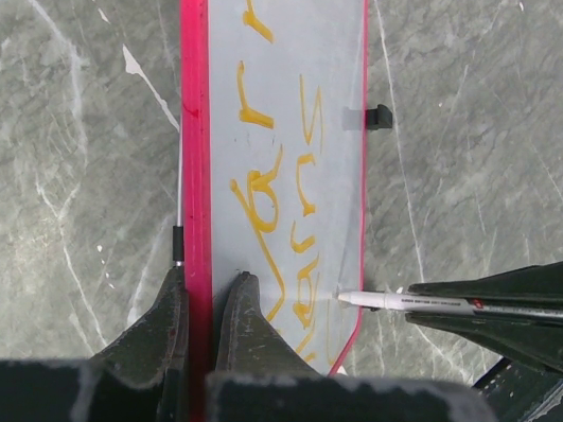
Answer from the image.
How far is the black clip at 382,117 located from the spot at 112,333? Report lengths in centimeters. Roughly 26.7 centimeters.
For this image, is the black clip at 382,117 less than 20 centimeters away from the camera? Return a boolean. False
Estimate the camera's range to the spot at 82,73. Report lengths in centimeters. Roughly 31.5 centimeters.
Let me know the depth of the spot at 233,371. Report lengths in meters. Roughly 0.074 meters.
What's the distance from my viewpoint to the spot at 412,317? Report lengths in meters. Roughly 0.260 meters.
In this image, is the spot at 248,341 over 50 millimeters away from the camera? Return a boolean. True
